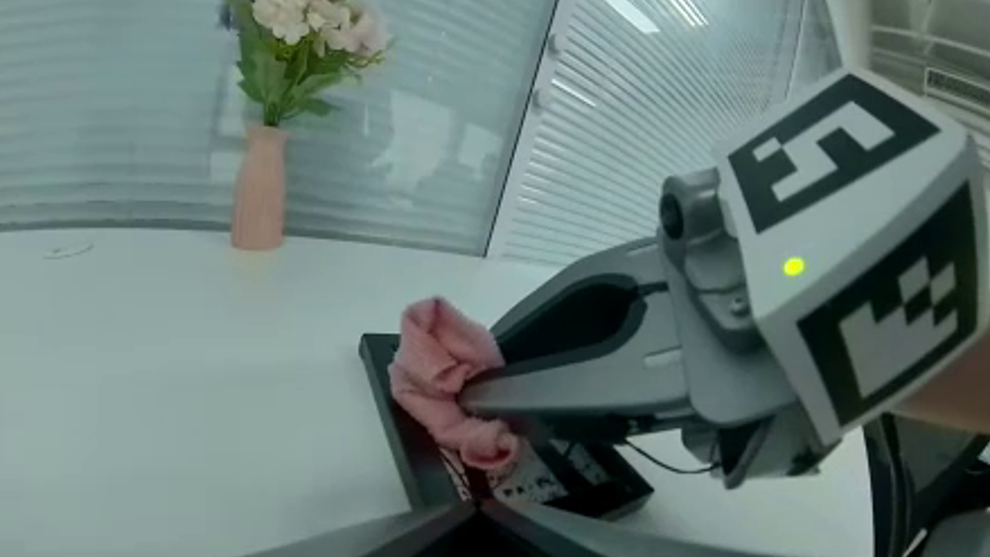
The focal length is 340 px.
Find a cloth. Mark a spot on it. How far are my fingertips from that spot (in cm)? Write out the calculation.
Where the fingertips would meet: pixel (487, 479), depth: about 11.0 cm
Cloth: pixel (447, 370), depth: about 14.8 cm
Ahead = object depth - fingertip depth = 14.8 - 11.0 = 3.8 cm
Right of the fingertips: about -1.5 cm
Down from the fingertips: about -3.2 cm
Total distance = sqrt(ahead^2 + right^2 + down^2) = sqrt(3.8^2 + (-1.5)^2 + (-3.2)^2) = 5.2 cm
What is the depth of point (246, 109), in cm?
32.7
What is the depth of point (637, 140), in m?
0.607
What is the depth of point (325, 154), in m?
0.399
